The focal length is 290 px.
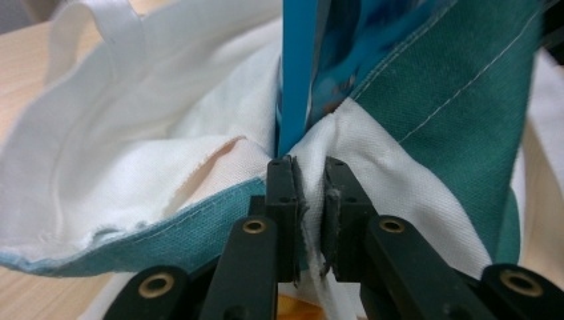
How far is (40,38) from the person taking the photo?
0.319 meters

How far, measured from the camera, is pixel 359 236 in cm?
7.7

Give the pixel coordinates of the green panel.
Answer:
(464, 100)

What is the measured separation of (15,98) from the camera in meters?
0.252

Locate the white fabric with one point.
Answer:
[345, 143]

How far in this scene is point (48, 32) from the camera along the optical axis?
1.042ft

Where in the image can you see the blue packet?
(297, 66)

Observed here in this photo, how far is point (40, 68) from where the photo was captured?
0.283 meters

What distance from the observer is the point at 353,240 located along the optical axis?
0.077m

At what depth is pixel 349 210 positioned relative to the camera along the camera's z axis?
7.7 cm
